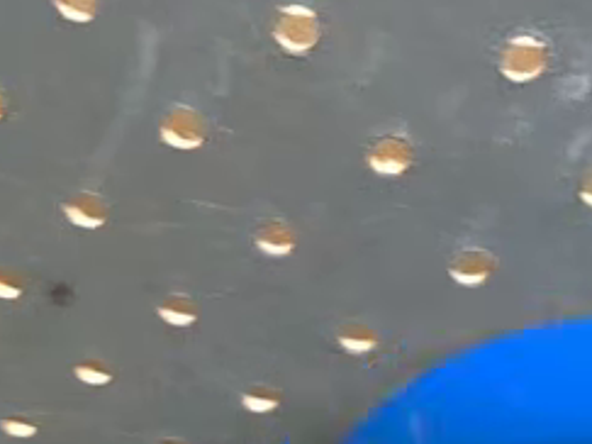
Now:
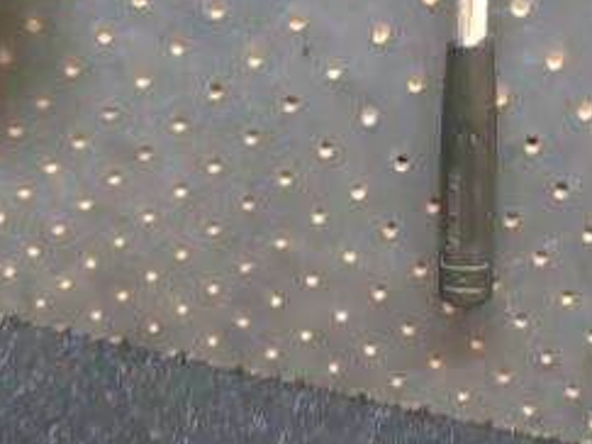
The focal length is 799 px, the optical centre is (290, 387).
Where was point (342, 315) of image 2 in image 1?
out of view
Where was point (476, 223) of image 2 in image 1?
out of view
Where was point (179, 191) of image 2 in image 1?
out of view
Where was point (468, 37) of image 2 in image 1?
out of view
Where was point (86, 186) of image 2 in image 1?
out of view
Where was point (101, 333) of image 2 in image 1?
out of view
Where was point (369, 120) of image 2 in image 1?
out of view
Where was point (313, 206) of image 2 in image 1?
out of view
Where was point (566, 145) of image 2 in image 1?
out of view
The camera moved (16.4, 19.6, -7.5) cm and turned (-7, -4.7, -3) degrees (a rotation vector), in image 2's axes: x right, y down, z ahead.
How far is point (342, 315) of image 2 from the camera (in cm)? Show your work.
Same point in image 1: out of view, so can't triangulate
Depth ≈ 32.0 cm
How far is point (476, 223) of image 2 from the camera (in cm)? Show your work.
Same point in image 1: out of view, so can't triangulate
Depth ≈ 26.4 cm
